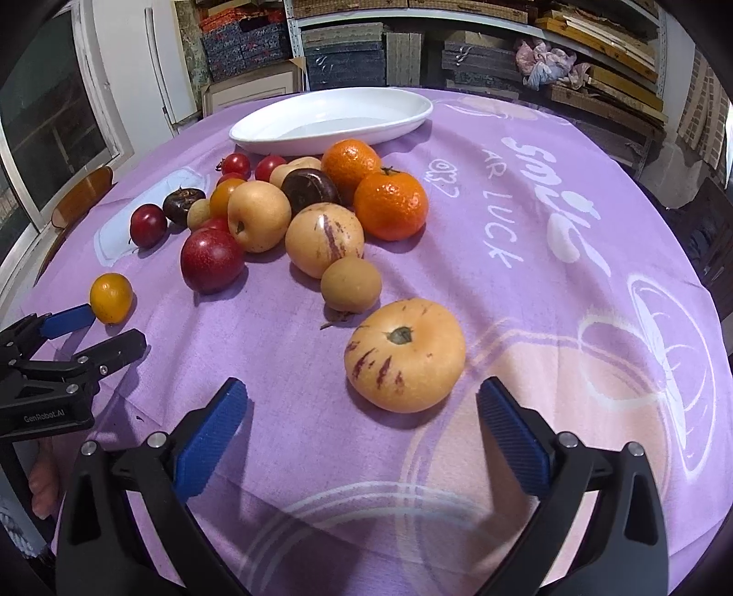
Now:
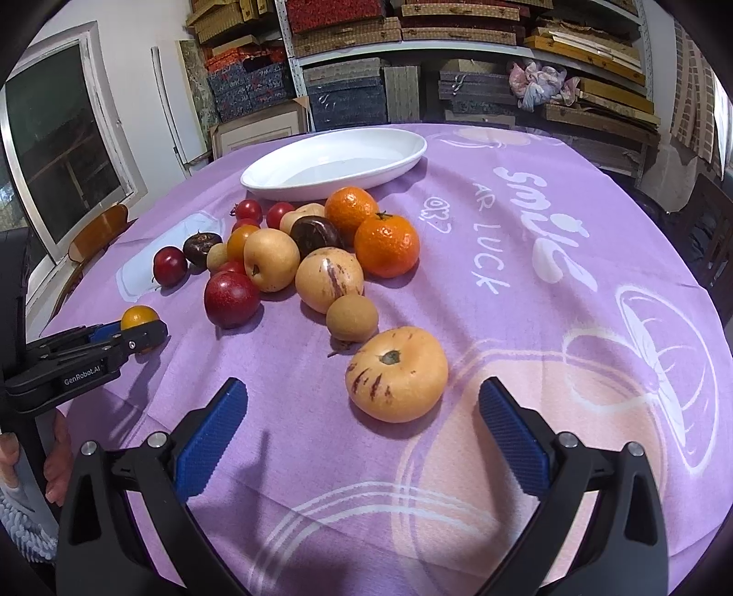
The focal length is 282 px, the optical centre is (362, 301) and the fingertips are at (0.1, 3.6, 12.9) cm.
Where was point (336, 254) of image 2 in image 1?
[334, 211]
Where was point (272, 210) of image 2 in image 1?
[262, 163]
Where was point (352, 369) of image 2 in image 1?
[354, 349]
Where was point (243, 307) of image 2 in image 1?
[224, 270]
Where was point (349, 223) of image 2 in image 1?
[349, 179]
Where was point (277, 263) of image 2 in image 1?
[265, 220]
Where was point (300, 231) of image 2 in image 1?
[293, 184]
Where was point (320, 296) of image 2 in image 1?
[313, 258]
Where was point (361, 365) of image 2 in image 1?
[365, 344]
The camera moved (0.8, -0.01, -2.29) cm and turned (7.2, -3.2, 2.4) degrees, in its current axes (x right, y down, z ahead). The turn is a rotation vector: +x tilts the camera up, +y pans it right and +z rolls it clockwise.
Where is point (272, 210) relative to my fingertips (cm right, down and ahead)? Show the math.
Match in image 1: (262, 163)
Lens distortion: too large to triangulate
Estimated depth ≈ 25.5 cm
Right of the camera ≈ -8.8 cm
Down from the camera ≈ -8.9 cm
From the fingertips = (right, down, depth) − fingertips = (-8.8, -8.9, 25.5) − (0.1, 3.6, 12.9) = (-8.9, -12.5, 12.6) cm
If I closed now, would that point be between the fingertips? no
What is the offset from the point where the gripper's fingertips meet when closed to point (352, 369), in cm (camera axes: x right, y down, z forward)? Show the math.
Match in image 1: (354, 349)
Lens distortion: small
Corrected for the turn = (354, 349) rotated by (-7.2, 3.2, -2.4) degrees = (373, 386)
Shift in x = 373 − 352 = 21 px
Pixels from centre = 373 − 362 = 11 px
Depth = (focal length × move right − pixels from centre × move ahead) / shift = (282 × 0.8 − 11 × (-2.29)) / 21 = (225.6 − (-25.19)) / 21 = 250.79 / 21 = 11.9 cm
Right of the camera = (x − centre x) × depth / focal length = (352 − 362) × 11.9 / 282 = -0.4 cm
Down from the camera = (y − centre y) × depth / focal length = (369 − 301) × 11.9 / 282 = 2.9 cm
From the fingertips = (right, down, depth) − fingertips = (-0.4, 2.9, 11.9) − (0.1, 3.6, 12.9) = (-0.5, -0.7, -1.0) cm
If I closed now, would that point be between the fingertips? yes
